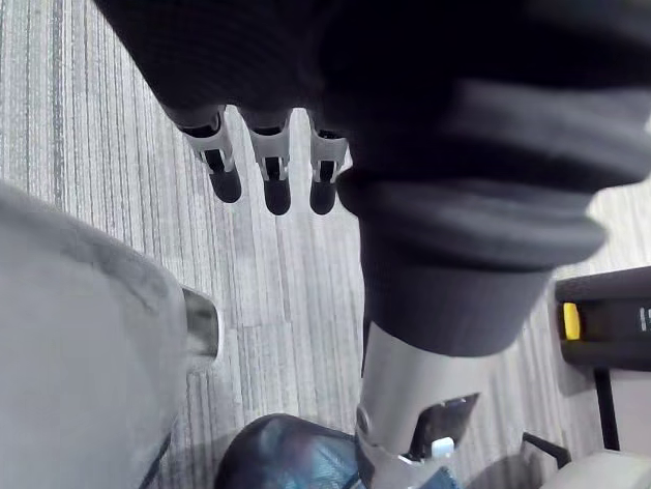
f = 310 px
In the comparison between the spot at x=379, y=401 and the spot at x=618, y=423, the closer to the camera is the spot at x=379, y=401.
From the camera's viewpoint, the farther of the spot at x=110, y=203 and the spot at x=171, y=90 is the spot at x=110, y=203.
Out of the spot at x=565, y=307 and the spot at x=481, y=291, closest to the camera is the spot at x=481, y=291.
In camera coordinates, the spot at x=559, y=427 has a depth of 100.0 centimeters.
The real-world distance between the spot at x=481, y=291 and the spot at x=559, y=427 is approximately 133.9 centimeters.
